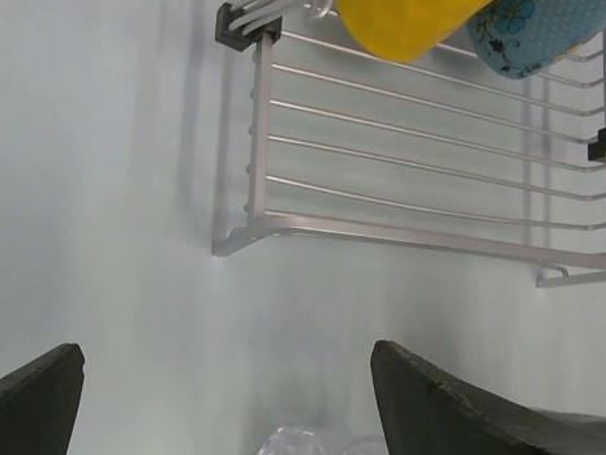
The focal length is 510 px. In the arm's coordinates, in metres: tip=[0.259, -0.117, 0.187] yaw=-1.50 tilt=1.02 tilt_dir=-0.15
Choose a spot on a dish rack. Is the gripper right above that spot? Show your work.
Dish rack: pixel (495, 164)
Going straight down, the gripper lands at: (132, 350)
Offset right in the image ≈ 0.306 m
Offset up in the image ≈ 0.154 m
Image right, in the arm's axes = (cos(yaw), sin(yaw)) = (cos(-1.50), sin(-1.50)) = (0.071, -0.997)
Image up, in the arm's axes = (-sin(yaw), cos(yaw)) = (0.997, 0.071)
Move = offset right × image right + offset up × image up = 0.306 × (0.071, -0.997) + 0.154 × (0.997, 0.071) = (0.175, -0.294) m
New position = tip + move = (0.259, -0.117) + (0.175, -0.294) = (0.434, -0.411) m
Distance to move = √(0.175² + (-0.294)²) = 0.342 m
Lined up (within 0.02 m)? 0.342 ≥ 0.02, so no
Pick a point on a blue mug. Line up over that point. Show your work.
Blue mug: pixel (545, 16)
Going straight down, the gripper lands at: (132, 350)
Offset right in the image ≈ 0.248 m
Offset up in the image ≈ 0.214 m
Image right, in the arm's axes = (cos(yaw), sin(yaw)) = (cos(-1.50), sin(-1.50)) = (0.071, -0.997)
Image up, in the arm's axes = (-sin(yaw), cos(yaw)) = (0.997, 0.071)
Move = offset right × image right + offset up × image up = 0.248 × (0.071, -0.997) + 0.214 × (0.997, 0.071) = (0.231, -0.232) m
New position = tip + move = (0.259, -0.117) + (0.231, -0.232) = (0.490, -0.349) m
Distance to move = √(0.231² + (-0.232)²) = 0.327 m
Lined up before moving (within 0.02 m)? 0.327 ≥ 0.02, so no
